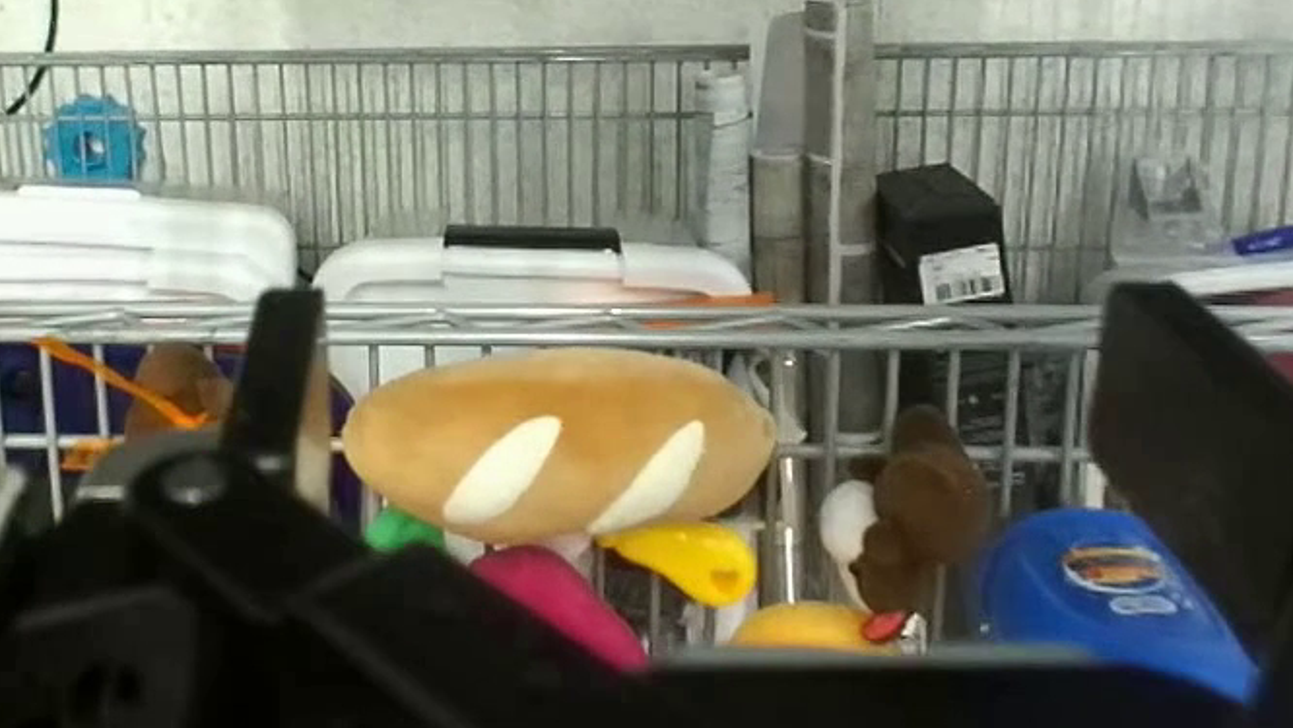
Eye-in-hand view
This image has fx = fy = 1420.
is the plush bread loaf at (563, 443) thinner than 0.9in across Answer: no
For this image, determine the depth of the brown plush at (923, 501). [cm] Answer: 45.7cm
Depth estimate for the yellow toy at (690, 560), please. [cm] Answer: 49.5cm
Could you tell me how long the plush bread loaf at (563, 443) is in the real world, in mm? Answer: 139mm
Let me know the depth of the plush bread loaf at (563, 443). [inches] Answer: 17.6in
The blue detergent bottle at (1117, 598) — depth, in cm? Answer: 44.2cm
